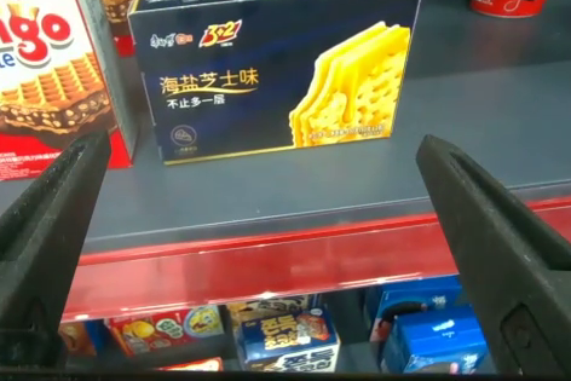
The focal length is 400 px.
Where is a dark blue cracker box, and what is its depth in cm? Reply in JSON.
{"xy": [275, 59], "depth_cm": 21.7}
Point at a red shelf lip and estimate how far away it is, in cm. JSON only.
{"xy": [329, 248], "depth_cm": 21.4}
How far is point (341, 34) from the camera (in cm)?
21.0
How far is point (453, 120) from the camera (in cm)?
26.5
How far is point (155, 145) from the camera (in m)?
0.268
